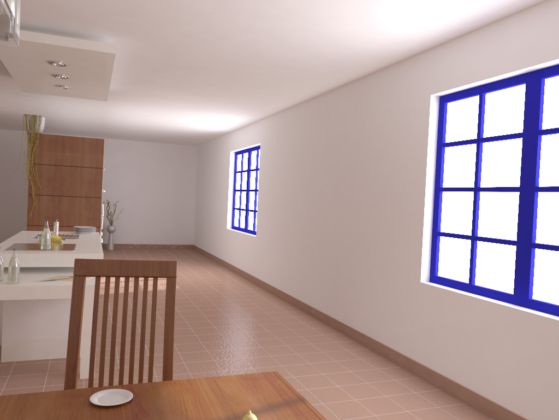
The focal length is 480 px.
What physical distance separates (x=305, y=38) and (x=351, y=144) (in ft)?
4.70

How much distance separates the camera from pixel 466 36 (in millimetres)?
3360

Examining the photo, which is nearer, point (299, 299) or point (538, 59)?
point (538, 59)

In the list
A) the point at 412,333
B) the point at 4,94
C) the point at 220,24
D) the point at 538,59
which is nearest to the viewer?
the point at 538,59

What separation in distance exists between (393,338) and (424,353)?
41 cm

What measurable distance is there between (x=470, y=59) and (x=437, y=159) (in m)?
0.77

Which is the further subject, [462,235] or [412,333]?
[412,333]

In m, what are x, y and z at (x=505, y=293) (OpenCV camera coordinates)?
(1.43, 0.53, 3.07)

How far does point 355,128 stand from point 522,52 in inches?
77.1

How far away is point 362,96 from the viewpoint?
4.64 metres

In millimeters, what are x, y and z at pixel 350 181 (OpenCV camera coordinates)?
(704, -278, 4784)

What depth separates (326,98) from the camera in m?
5.35

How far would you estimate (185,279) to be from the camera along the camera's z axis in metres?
7.42

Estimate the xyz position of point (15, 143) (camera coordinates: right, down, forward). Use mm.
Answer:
(-5648, -1419, 10358)

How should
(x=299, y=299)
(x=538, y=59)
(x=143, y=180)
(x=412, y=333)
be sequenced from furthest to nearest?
(x=143, y=180)
(x=299, y=299)
(x=412, y=333)
(x=538, y=59)

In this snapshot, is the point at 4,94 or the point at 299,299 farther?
the point at 4,94

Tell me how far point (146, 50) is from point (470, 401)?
3.65 m

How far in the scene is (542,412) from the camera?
8.83ft

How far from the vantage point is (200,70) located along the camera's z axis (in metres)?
4.67

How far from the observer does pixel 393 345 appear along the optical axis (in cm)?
402

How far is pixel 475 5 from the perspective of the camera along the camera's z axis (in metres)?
2.88

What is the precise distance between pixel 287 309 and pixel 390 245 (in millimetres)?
2040

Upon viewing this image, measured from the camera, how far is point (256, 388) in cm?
140
